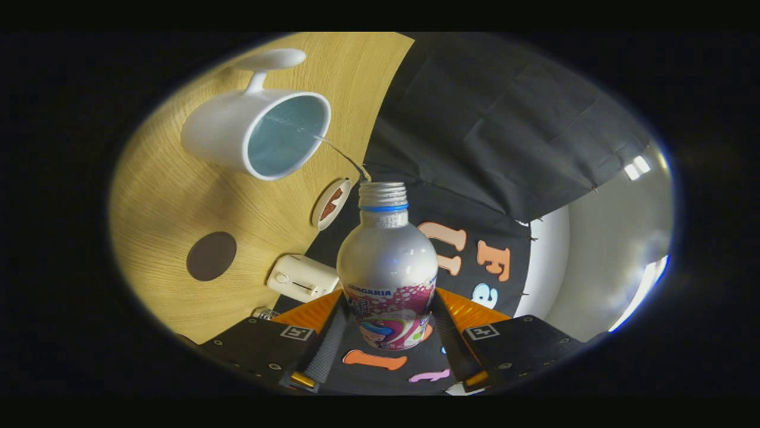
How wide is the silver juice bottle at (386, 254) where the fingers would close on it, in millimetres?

62

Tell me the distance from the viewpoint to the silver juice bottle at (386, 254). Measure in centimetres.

10.3

